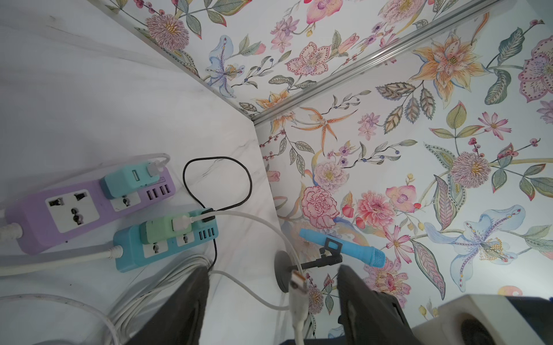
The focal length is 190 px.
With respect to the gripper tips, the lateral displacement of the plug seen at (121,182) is 16.4 cm left.
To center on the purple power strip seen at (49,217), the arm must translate left.
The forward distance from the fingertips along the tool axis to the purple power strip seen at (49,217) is 7.6 cm.
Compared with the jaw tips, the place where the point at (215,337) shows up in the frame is lower.
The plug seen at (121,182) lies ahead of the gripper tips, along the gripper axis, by 11.8 cm.
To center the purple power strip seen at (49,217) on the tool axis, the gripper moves 20.5 cm left and 2.9 cm down.
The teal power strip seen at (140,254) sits 23.4 cm from the camera.
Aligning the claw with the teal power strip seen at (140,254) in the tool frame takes 16.1 cm left and 10.5 cm down.
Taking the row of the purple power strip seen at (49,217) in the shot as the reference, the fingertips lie below it.
